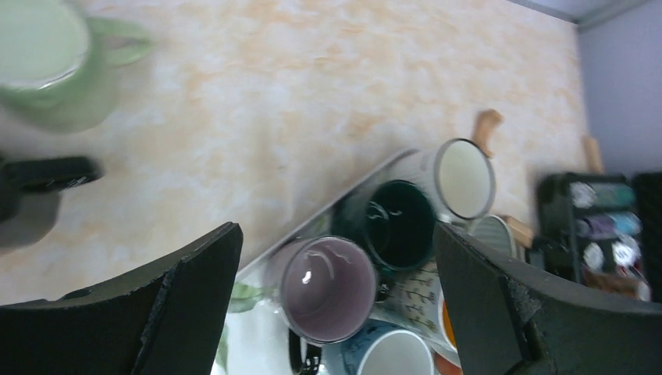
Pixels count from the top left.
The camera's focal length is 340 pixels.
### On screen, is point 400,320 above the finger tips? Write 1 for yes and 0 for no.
0

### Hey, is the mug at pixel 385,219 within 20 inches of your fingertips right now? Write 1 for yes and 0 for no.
1

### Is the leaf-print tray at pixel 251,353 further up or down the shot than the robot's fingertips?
down

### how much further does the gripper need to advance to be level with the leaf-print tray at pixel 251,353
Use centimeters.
0.8 centimeters

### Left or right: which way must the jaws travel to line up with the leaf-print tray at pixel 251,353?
left

